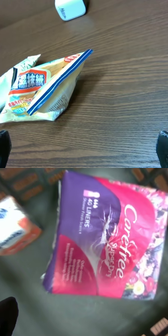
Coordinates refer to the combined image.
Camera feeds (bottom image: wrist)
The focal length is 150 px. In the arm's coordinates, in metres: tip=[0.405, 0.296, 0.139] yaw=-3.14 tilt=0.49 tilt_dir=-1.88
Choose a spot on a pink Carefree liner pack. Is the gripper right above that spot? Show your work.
Pink Carefree liner pack: at (108, 242)
Going straight down, the gripper lands at: (84, 284)
Offset right in the image ≈ 0.024 m
Offset up in the image ≈ 0.044 m
Image right, in the arm's axes = (cos(yaw), sin(yaw)) = (cos(-3.14), sin(-3.14)) = (-1.000, -0.002)
Image up, in the arm's axes = (-sin(yaw), cos(yaw)) = (0.002, -1.000)
Move = offset right · image right + offset up · image up = 0.024 · (-1.000, -0.002) + 0.044 · (0.002, -1.000) = (-0.024, -0.044) m
New position = tip + move = (0.405, 0.296) + (-0.024, -0.044) = (0.381, 0.252) m
Distance to move = √((-0.024)² + (-0.044)²) = 0.050 m
Lined up (within 0.02 m)? 0.050 ≥ 0.02, so no
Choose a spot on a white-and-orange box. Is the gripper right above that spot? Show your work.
White-and-orange box: at (0, 226)
Going straight down, the gripper lands at: (84, 284)
Offset right in the image ≈ -0.072 m
Offset up in the image ≈ 0.054 m
Image right, in the arm's axes = (cos(yaw), sin(yaw)) = (cos(-3.14), sin(-3.14)) = (-1.000, -0.002)
Image up, in the arm's axes = (-sin(yaw), cos(yaw)) = (0.002, -1.000)
Move = offset right · image right + offset up · image up = -0.072 · (-1.000, -0.002) + 0.054 · (0.002, -1.000) = (0.072, -0.054) m
New position = tip + move = (0.405, 0.296) + (0.072, -0.054) = (0.477, 0.242) m
Distance to move = √(0.072² + (-0.054)²) = 0.090 m
Lined up (within 0.02 m)? 0.090 ≥ 0.02, so no
